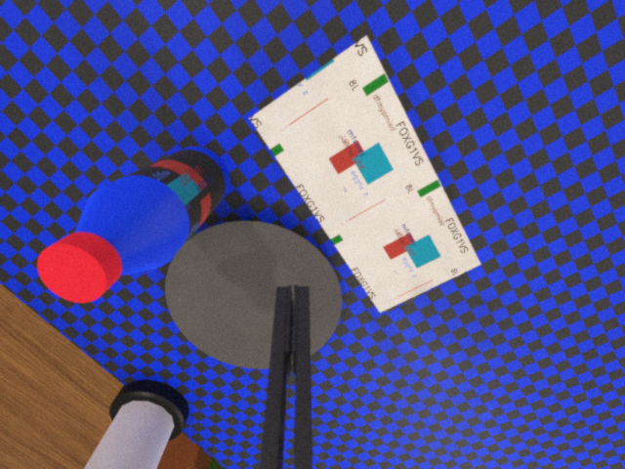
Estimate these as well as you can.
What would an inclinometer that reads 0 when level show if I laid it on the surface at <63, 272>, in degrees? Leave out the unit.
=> 0
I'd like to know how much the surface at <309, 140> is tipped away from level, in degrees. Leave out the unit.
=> 0
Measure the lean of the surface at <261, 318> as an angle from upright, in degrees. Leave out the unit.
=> 90
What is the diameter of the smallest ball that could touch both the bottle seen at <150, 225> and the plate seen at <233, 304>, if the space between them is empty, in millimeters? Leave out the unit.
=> 14
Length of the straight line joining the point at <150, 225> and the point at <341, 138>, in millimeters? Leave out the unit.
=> 134
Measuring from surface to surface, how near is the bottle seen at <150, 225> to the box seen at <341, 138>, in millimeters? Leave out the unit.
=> 53
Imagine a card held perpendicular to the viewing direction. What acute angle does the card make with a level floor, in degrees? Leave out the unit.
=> 24
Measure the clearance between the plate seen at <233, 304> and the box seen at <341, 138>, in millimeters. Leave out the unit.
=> 21
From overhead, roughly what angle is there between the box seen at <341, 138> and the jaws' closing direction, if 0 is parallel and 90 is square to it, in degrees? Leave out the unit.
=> 58
